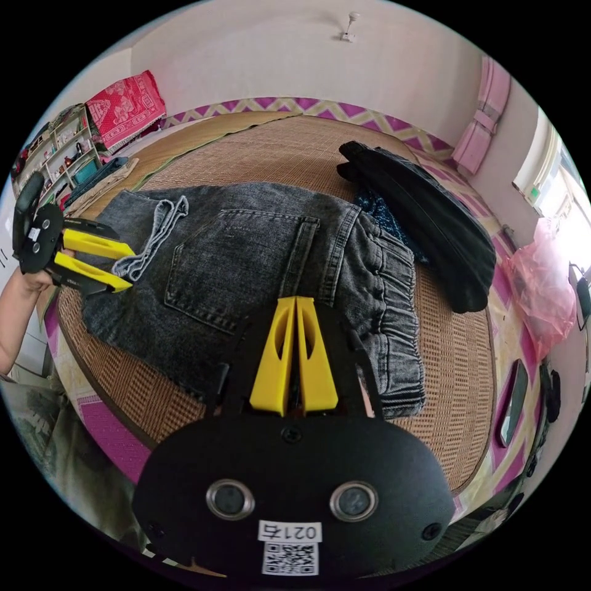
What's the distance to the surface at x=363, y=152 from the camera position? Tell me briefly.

The depth of the surface at x=363, y=152 is 13.4 in.

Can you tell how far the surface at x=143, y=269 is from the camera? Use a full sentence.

Seen from the camera, the surface at x=143, y=269 lies at a depth of 10.5 in.

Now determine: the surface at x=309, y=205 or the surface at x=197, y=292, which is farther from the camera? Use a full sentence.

Comparing how far the surface at x=309, y=205 and the surface at x=197, y=292 are from the camera, the farther is the surface at x=309, y=205.

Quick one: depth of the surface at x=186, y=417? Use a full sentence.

Seen from the camera, the surface at x=186, y=417 lies at a depth of 7.7 in.

